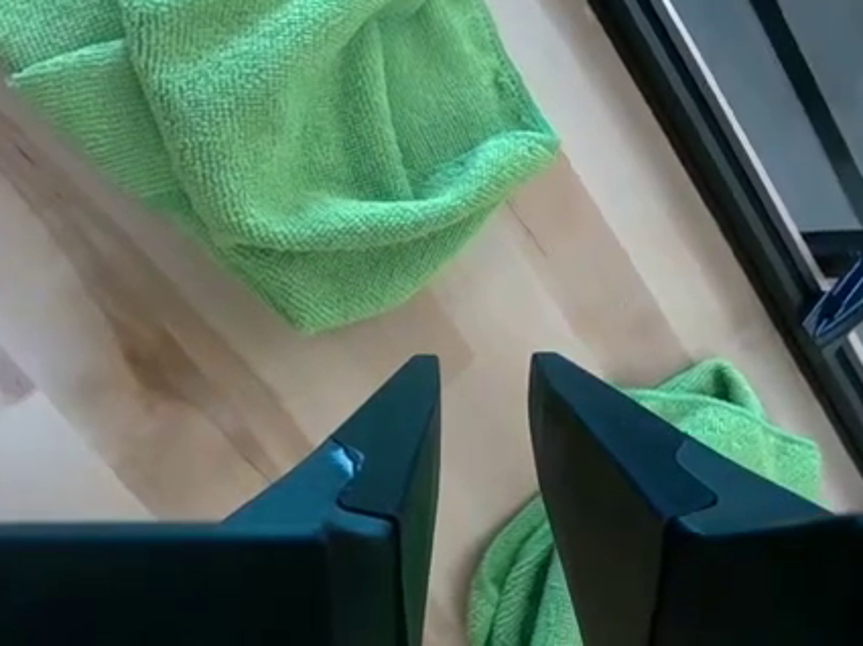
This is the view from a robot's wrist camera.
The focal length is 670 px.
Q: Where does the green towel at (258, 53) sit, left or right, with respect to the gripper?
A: left
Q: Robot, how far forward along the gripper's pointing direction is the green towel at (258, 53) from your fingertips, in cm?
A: 12.3 cm
